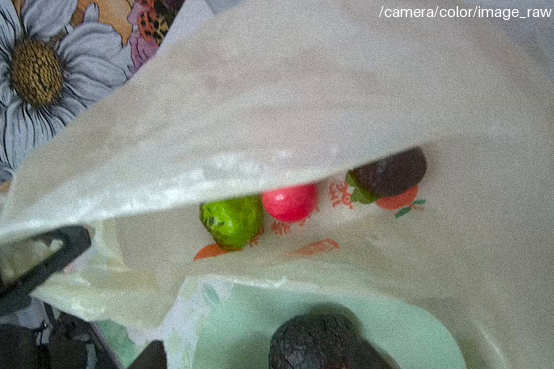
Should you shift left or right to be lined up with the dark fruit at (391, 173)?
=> right
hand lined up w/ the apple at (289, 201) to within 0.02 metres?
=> No.
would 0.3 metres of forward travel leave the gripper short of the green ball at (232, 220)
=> No.
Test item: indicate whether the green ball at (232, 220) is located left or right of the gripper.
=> left
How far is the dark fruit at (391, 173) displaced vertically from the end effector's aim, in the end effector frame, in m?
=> up by 0.007
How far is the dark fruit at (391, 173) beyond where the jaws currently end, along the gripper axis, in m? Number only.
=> 0.153
